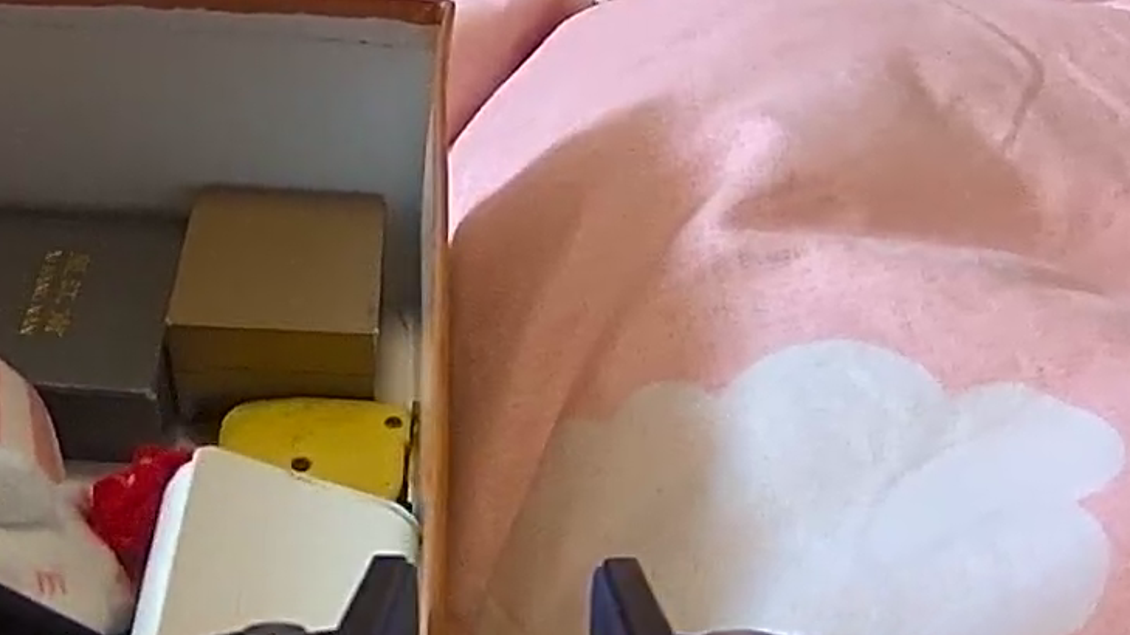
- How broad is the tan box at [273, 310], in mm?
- 59 mm
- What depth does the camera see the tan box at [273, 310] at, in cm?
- 31.4 cm
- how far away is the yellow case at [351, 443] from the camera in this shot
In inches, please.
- 12.3 in
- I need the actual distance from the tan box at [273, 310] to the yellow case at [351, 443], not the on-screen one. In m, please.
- 0.042 m
